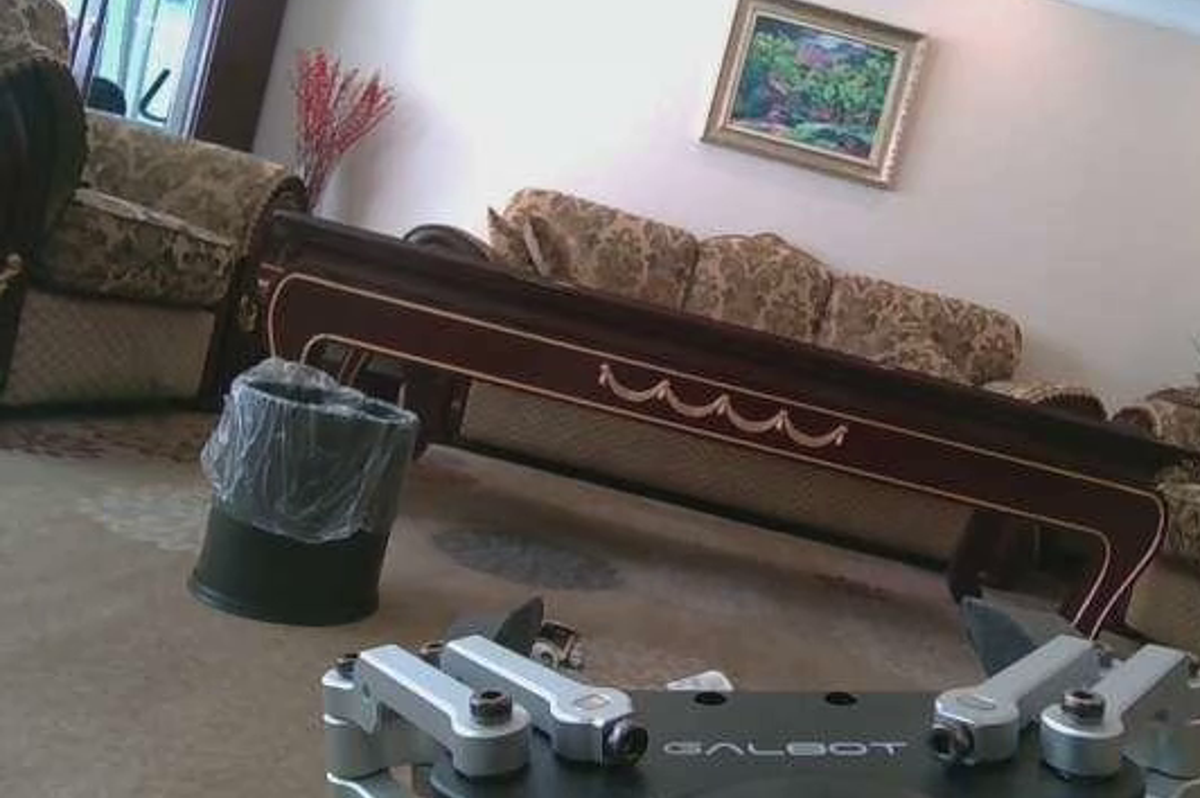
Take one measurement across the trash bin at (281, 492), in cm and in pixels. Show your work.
Physical size ≈ 21.8 cm
Endpoints: (206, 475), (393, 518)
Apparent size = √((393 - 206)² + (518 - 475)²) = 192 px
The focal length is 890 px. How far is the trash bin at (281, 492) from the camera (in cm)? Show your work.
Distance = focal length · physical size / apparent size = 890 · 21.8 / 192 = 101.1 cm
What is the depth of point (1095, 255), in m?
3.609
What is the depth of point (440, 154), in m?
3.596
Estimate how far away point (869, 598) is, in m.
2.066
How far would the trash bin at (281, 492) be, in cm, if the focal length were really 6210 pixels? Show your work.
Distance = focal length · physical size / apparent size = 6210 · 21.8 / 192 = 705.1 cm
